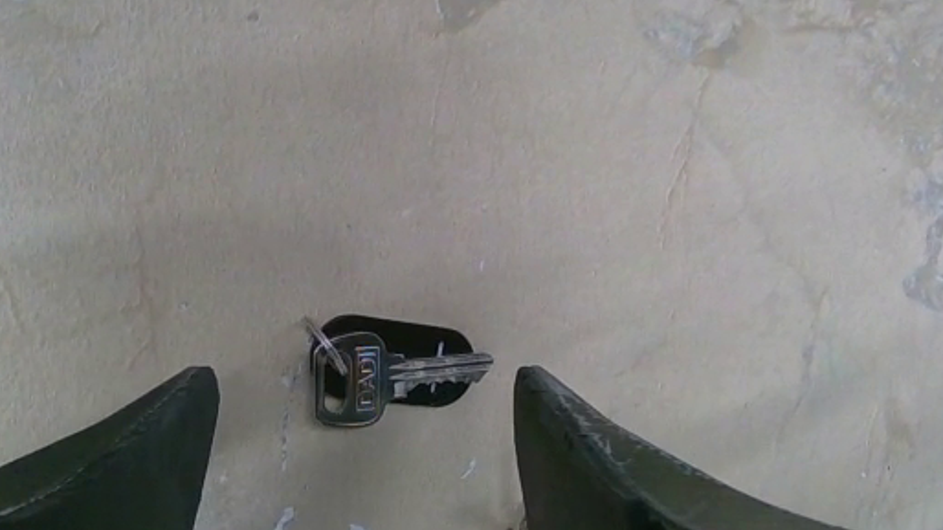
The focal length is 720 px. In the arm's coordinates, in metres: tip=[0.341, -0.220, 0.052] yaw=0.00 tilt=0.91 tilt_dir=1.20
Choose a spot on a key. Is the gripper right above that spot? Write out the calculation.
Key: pixel (380, 376)
Where the gripper would land: (307, 359)
Gap right in the picture ≈ 0.019 m
Gap up in the picture ≈ -0.006 m
Picture right, in the arm's axes = (cos(yaw), sin(yaw)) = (cos(0.00), sin(0.00)) = (1.000, 0.000)
Picture up, in the arm's axes = (-sin(yaw), cos(yaw)) = (0.000, 1.000)
Move = gap right * picture right + gap up * picture up = 0.019 * (1.000, 0.000) + (-0.006) * (0.000, 1.000) = (0.019, -0.006) m
Target = tip + move = (0.341, -0.220) + (0.019, -0.006) = (0.360, -0.226) m
Distance to move = sqrt(0.019^2 + (-0.006)^2) = 0.01992 m
Lined up (within 0.02 m)? 0.01992 < 0.02, so yes
